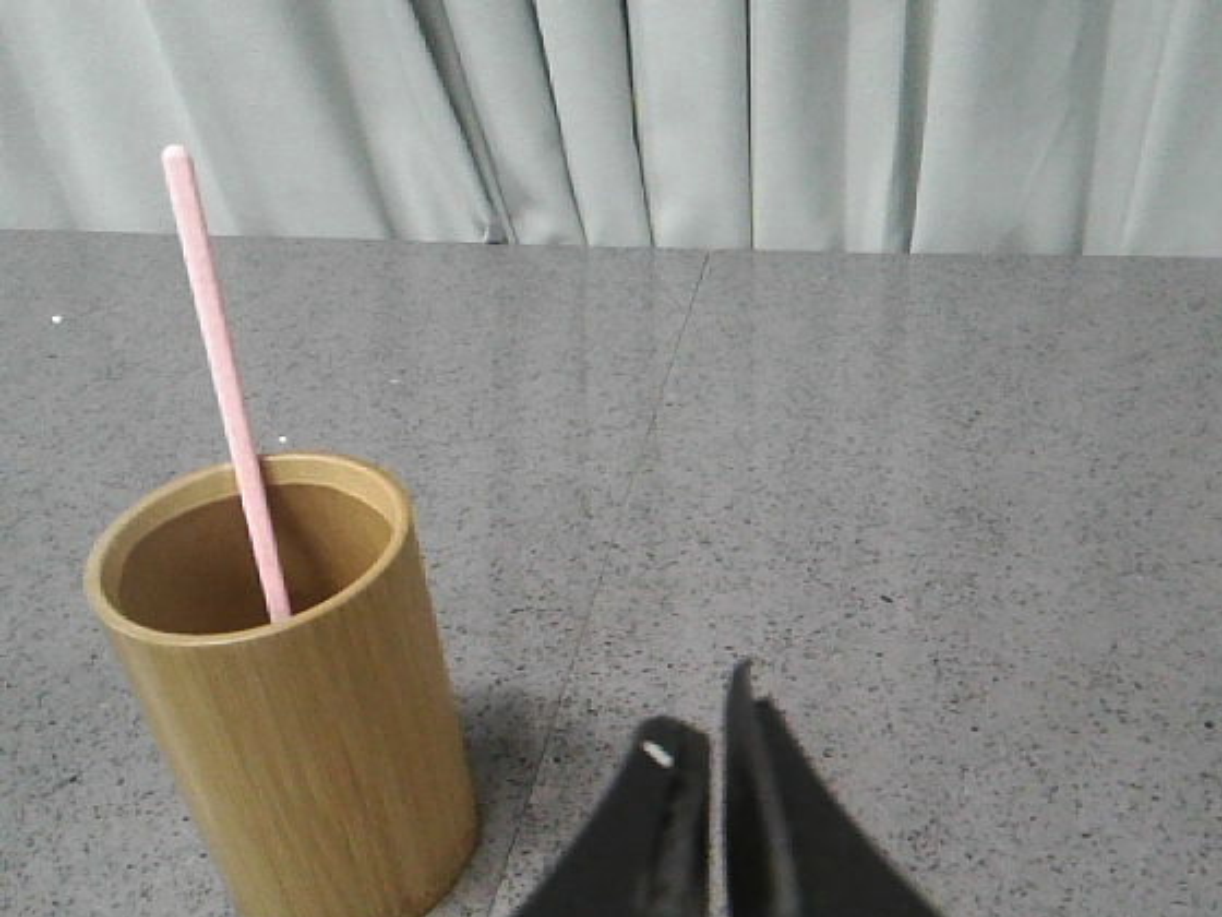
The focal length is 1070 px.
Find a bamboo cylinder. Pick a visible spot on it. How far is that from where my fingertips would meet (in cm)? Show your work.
Where the fingertips would meet: at (718, 794), depth ≈ 11.7 cm
Bamboo cylinder: at (308, 732), depth ≈ 27.6 cm
Ahead = object depth - fingertip depth = 27.6 - 11.7 = 15.9 cm
Right of the fingertips ≈ -10.1 cm
Down from the fingertips ≈ 2.8 cm
Distance = √(ahead² + right² + down²) = √(15.9² + (-10.1)² + 2.8²) = 19.0 cm
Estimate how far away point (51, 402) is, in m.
0.611
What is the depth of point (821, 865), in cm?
8.2
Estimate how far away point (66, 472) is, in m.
0.551
